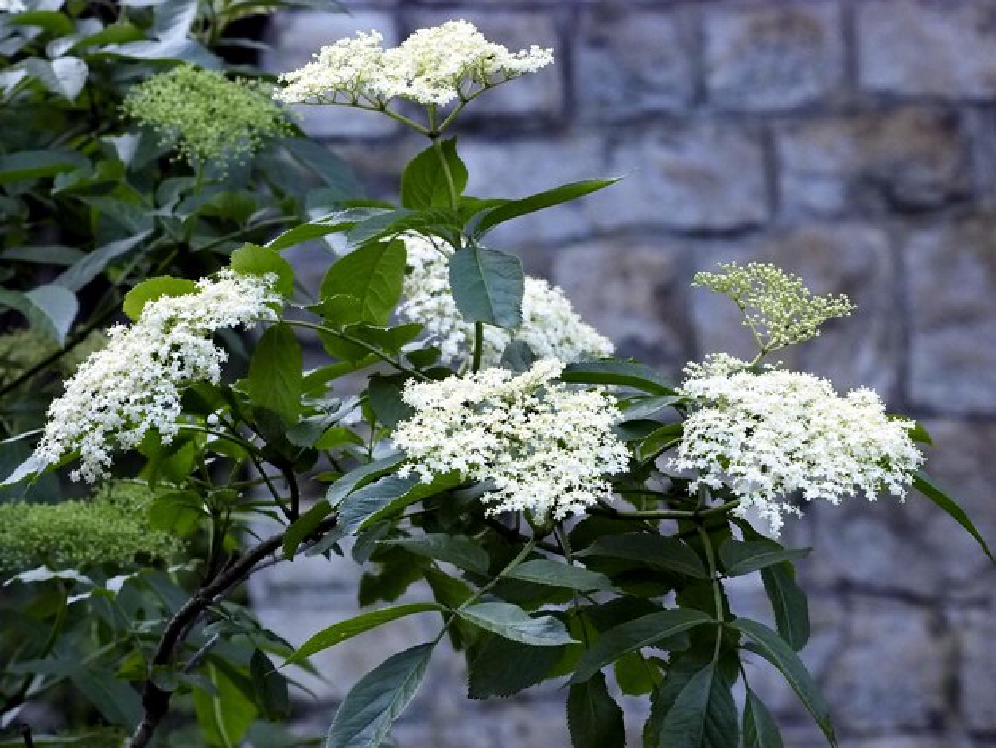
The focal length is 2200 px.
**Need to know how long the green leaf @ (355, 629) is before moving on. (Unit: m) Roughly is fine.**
0.1

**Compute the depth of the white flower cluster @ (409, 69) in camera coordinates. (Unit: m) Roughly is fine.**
1.3

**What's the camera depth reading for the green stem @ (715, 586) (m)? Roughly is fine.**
1.2

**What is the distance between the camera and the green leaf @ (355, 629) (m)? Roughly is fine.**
1.2

